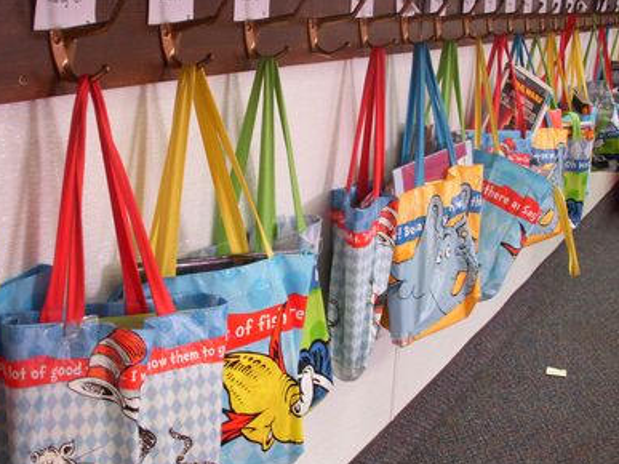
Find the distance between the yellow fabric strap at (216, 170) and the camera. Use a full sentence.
The z-distance from the camera to the yellow fabric strap at (216, 170) is 1676 millimeters.
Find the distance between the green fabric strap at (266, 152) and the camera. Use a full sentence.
The z-distance from the camera to the green fabric strap at (266, 152) is 1868 millimeters.
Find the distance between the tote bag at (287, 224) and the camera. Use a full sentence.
The z-distance from the camera to the tote bag at (287, 224) is 1967 millimeters.
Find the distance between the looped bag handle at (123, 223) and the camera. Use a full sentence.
The z-distance from the camera to the looped bag handle at (123, 223) is 1507 millimeters.
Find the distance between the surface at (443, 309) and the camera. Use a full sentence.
The z-distance from the camera to the surface at (443, 309) is 2270 millimeters.
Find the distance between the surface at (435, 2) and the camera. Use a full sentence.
The z-distance from the camera to the surface at (435, 2) is 2451 millimeters.
